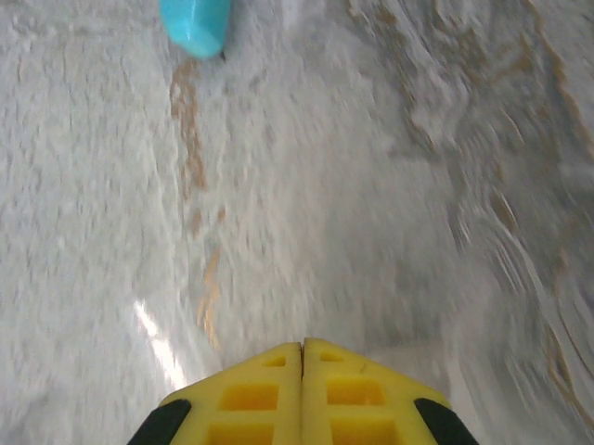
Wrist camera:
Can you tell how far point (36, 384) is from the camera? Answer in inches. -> 4.9 in.
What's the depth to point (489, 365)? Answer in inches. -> 4.6 in.
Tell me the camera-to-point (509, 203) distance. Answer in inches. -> 4.8 in.
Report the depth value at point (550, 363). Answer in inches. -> 4.6 in.
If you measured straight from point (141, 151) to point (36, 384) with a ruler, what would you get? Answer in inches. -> 3.5 in.
